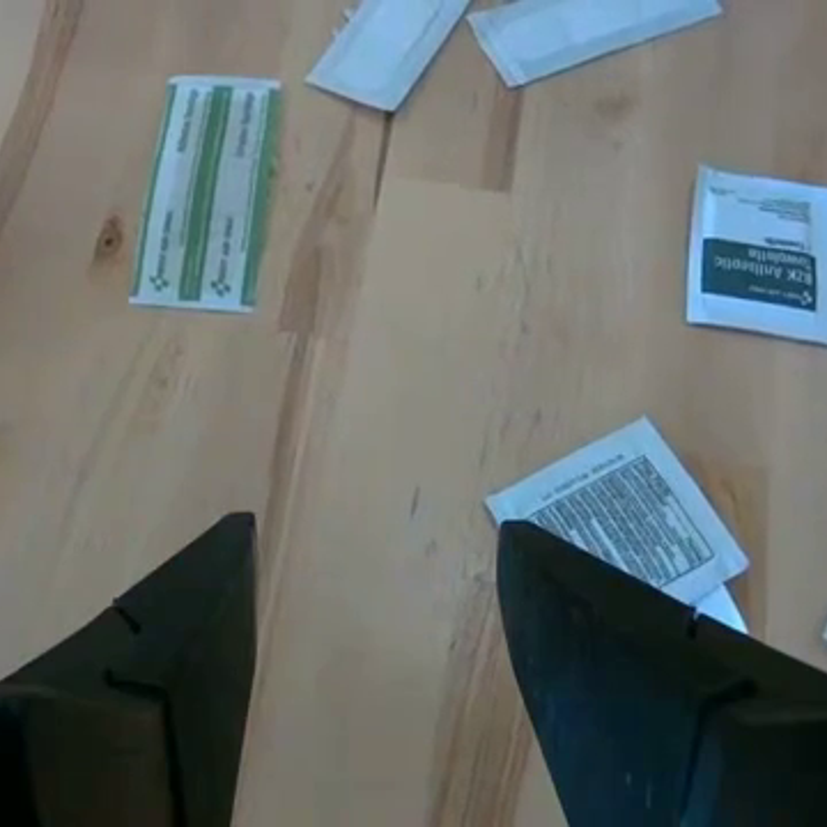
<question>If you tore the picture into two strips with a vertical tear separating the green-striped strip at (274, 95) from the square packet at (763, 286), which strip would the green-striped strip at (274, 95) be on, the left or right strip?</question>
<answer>left</answer>
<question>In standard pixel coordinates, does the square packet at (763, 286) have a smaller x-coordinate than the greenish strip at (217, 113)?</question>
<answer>no</answer>
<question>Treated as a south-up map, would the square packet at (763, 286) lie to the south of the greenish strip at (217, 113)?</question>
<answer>no</answer>
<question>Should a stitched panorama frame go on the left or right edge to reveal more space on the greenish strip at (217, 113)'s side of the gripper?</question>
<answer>left</answer>
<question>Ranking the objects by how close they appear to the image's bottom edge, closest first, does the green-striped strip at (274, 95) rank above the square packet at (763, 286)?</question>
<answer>no</answer>
